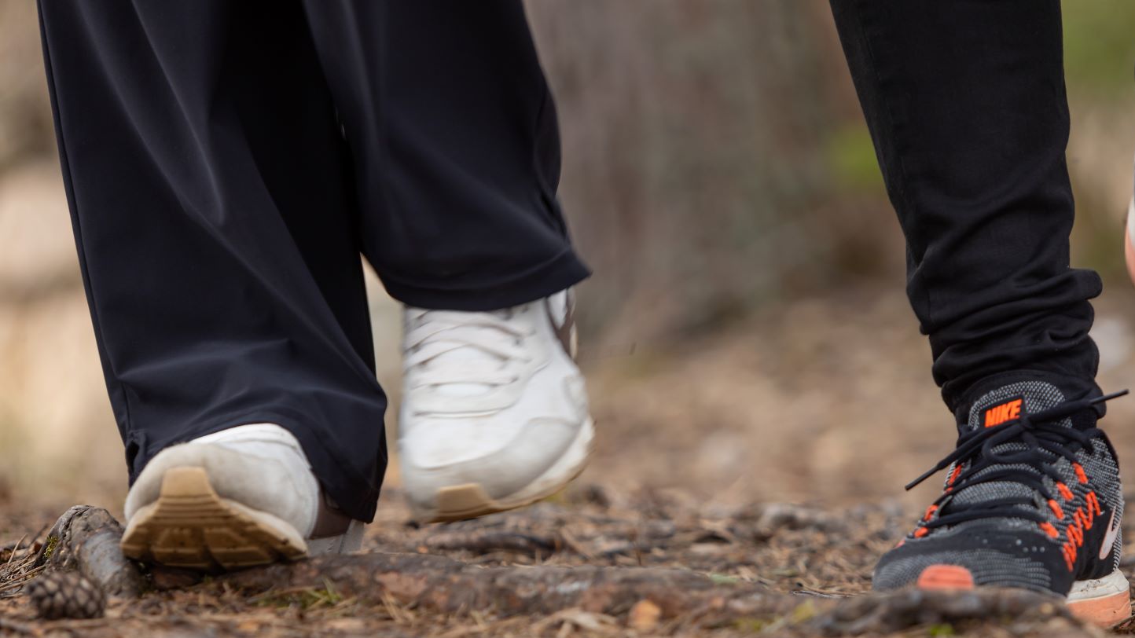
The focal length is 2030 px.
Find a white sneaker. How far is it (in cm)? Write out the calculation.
Pixel: (234, 504)
Edge pixels: (126, 504), (361, 523)
Size in pixels = √((361 − 126)² + (523 − 504)²) = 236 px
Physical size ≈ 12.3 cm
Distance from the camera = focal length × physical size ÷ size in pixels = 2030 × 12.3 ÷ 236 = 105.8 cm
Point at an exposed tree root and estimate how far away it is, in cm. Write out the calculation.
Pixel: (633, 589)
Edge pixels: (231, 576), (1061, 610)
Size in pixels = √((1061 − 231)² + (610 − 576)²) = 831 px
Physical size ≈ 42.2 cm
Distance from the camera = focal length × physical size ÷ size in pixels = 2030 × 42.2 ÷ 831 = 103.1 cm
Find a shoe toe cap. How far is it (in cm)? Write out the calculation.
Pixel: (973, 562)
Edge pixels: (875, 567), (1060, 560)
Size in pixels = √((1060 − 875)² + (567 − 560)²) = 185 px
Physical size ≈ 9.5 cm
Distance from the camera = focal length × physical size ÷ size in pixels = 2030 × 9.5 ÷ 185 = 104.2 cm
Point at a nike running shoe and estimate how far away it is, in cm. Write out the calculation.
Pixel: (1024, 507)
Edge pixels: (875, 588), (1110, 397)
Size in pixels = √((1110 − 875)² + (588 − 397)²) = 303 px
Physical size ≈ 16.1 cm
Distance from the camera = focal length × physical size ÷ size in pixels = 2030 × 16.1 ÷ 303 = 107.9 cm
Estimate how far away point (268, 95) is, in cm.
117.0
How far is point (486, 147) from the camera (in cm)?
117.7
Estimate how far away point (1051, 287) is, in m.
1.083
